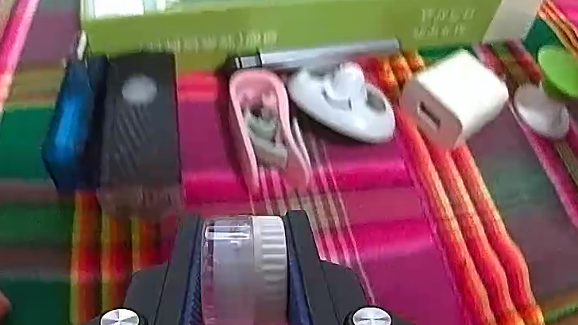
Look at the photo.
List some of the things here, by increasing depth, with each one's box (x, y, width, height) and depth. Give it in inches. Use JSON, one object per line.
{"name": "pink nail clipper", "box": [229, 69, 81, 124], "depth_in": 6.9}
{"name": "white plastic hook", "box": [288, 62, 107, 81], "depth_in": 7.0}
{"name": "white power adapter", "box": [400, 51, 109, 99], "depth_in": 7.2}

